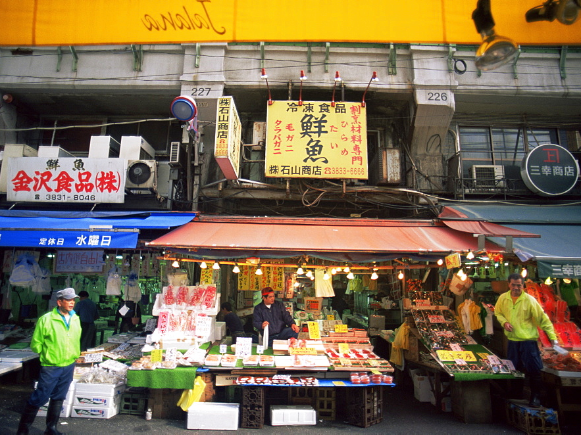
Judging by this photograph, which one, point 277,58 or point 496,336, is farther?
point 277,58

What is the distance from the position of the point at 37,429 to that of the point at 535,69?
49.2 feet

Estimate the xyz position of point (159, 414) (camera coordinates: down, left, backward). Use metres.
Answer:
(3.90, 2.59, -6.58)

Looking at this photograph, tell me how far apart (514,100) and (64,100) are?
553 inches

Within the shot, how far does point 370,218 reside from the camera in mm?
9372

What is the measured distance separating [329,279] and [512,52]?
652cm

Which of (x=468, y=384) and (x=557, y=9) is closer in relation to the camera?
(x=557, y=9)

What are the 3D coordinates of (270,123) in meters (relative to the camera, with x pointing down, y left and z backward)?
(-2.55, 0.55, -9.00)

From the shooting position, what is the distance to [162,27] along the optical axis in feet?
22.5

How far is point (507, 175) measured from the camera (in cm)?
1021

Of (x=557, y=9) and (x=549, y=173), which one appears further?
(x=549, y=173)

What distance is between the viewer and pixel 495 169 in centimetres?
999

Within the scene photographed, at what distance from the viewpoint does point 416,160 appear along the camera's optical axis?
10.3 metres

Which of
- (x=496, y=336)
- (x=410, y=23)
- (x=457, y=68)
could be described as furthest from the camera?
(x=457, y=68)

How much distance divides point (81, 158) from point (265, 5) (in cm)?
625

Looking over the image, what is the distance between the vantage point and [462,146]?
10723 millimetres

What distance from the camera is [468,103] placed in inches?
410

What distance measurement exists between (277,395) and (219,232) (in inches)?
148

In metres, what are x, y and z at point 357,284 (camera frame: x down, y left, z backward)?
(2.14, -2.12, -10.60)

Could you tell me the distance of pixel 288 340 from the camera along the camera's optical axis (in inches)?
304

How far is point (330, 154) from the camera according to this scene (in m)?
8.81

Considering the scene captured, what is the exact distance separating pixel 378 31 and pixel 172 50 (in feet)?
20.7

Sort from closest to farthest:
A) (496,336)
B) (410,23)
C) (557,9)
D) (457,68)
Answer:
(557,9) < (410,23) < (496,336) < (457,68)
